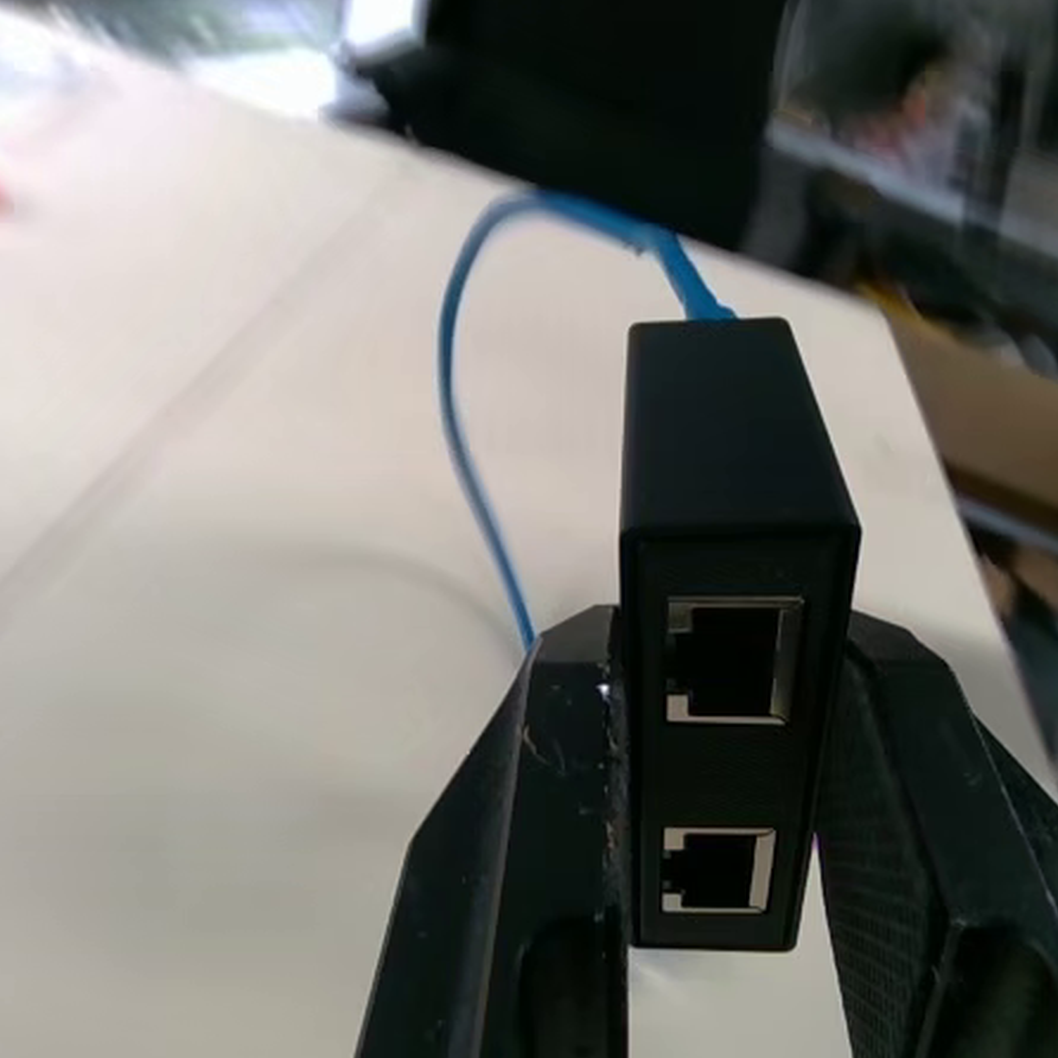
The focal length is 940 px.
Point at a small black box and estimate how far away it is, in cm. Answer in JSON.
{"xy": [741, 527], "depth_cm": 7.6}
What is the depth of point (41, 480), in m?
0.30
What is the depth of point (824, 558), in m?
0.08
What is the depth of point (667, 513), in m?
0.08
